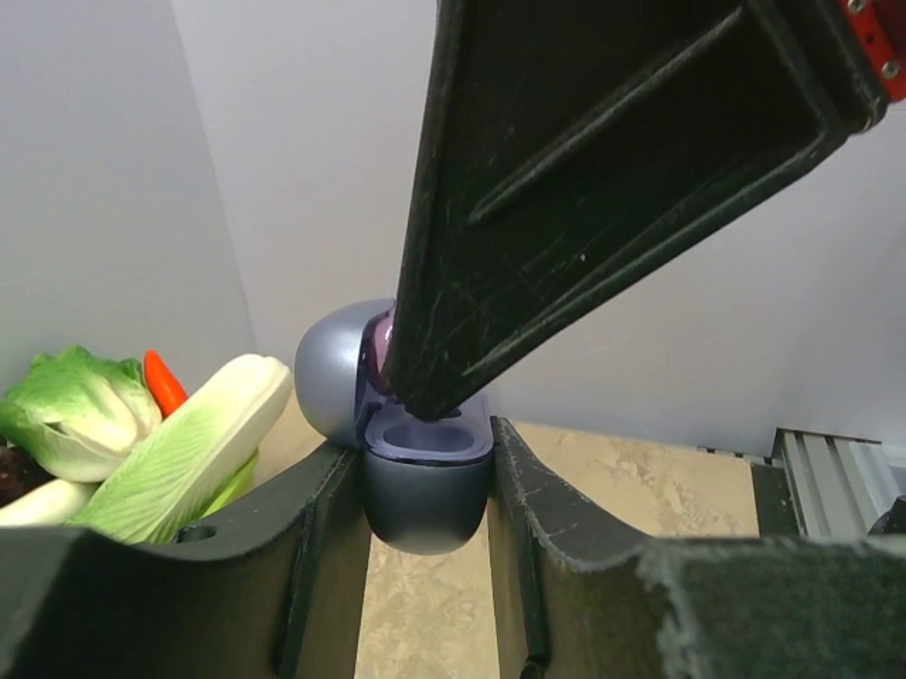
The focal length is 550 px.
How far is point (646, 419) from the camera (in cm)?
67.6
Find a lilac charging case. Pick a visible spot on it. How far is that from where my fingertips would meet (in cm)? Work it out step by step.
Where the fingertips would meet: pixel (431, 435), depth ≈ 14.8 cm
Lilac charging case: pixel (429, 473), depth ≈ 10.4 cm
Forward = object depth - fingertip depth = 10.4 - 14.8 = -4.4 cm
Right of the fingertips ≈ 0.2 cm
Down from the fingertips ≈ 0.0 cm
Straight-line distance = √(forward² + right² + down²) = √((-4.4)² + 0.2² + 0.0²) = 4.4 cm
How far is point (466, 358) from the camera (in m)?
0.10
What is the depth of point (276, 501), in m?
0.09
